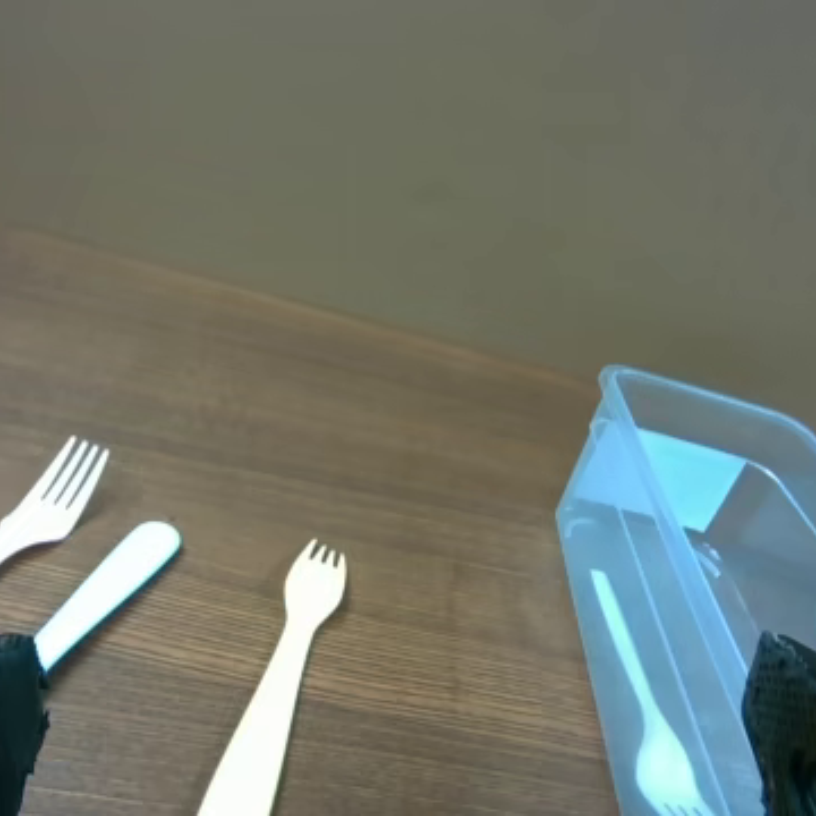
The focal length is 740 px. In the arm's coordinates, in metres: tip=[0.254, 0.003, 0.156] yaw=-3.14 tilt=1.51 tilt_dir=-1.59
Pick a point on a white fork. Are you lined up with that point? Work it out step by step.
White fork: at (41, 520)
Where the gripper would land if lowered straight down: below the image
Offset right in the image ≈ -0.115 m
Offset up in the image ≈ 0.194 m
Image right, in the arm's axes = (cos(yaw), sin(yaw)) = (cos(-3.14), sin(-3.14)) = (-1.000, -0.002)
Image up, in the arm's axes = (-sin(yaw), cos(yaw)) = (0.002, -1.000)
Move = offset right · image right + offset up · image up = -0.115 · (-1.000, -0.002) + 0.194 · (0.002, -1.000) = (0.115, -0.194) m
New position = tip + move = (0.254, 0.003) + (0.115, -0.194) = (0.369, -0.191) m
Length of the move = √(0.115² + (-0.194)²) = 0.226 m
Lined up (within 0.02 m)? 0.226 ≥ 0.02, so no
